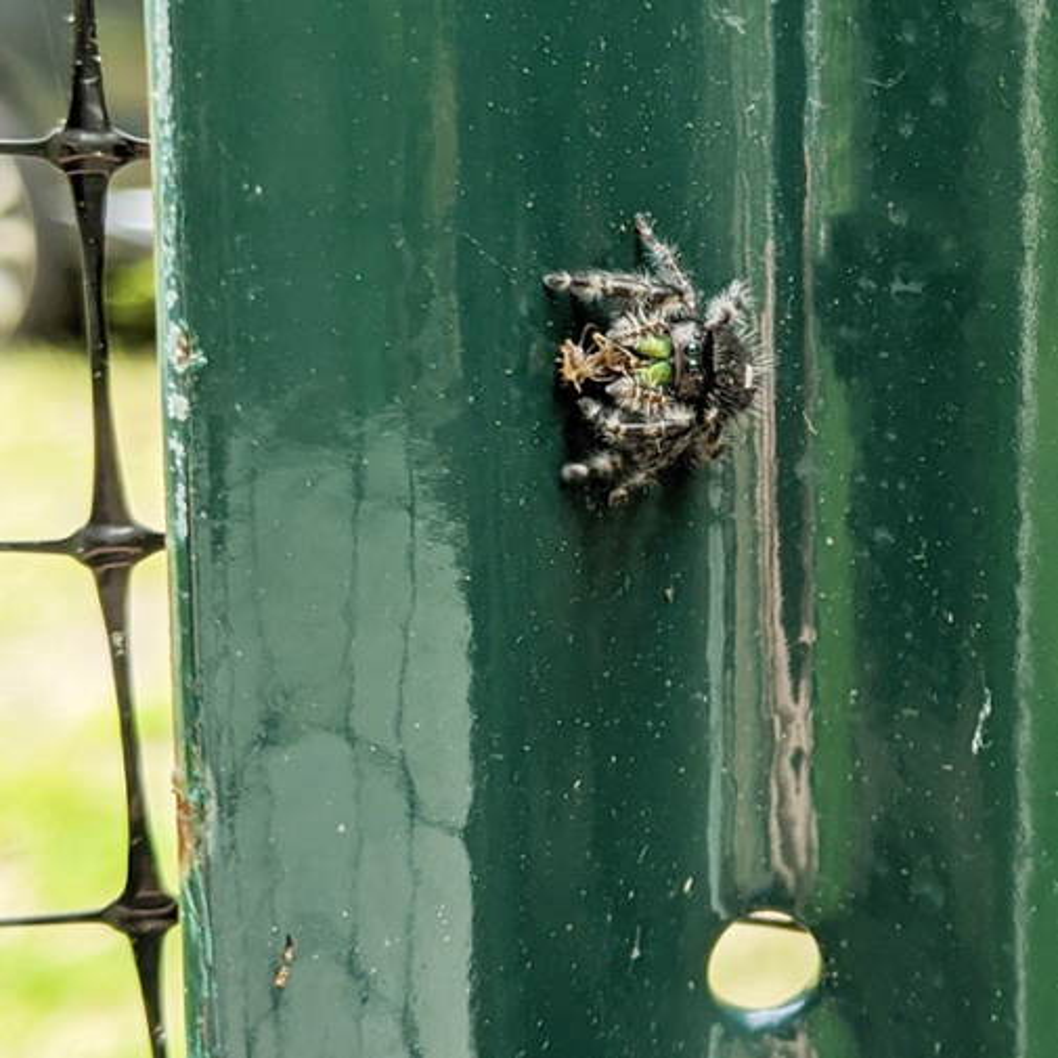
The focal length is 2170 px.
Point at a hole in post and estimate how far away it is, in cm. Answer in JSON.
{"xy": [763, 968], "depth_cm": 13.3}
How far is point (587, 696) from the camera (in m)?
0.120
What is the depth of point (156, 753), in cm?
15.8
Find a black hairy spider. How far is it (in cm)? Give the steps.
Pixel: (654, 369)
Endpoints: (623, 501), (669, 246)
Size in pixels = √((669 - 623)² + (501 - 246)²) = 259 px
True size ≈ 1.5 cm
Distance = focal length · true size / size in pixels = 2170 · 1.5 / 259 = 12.6 cm
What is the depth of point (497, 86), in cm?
11.1
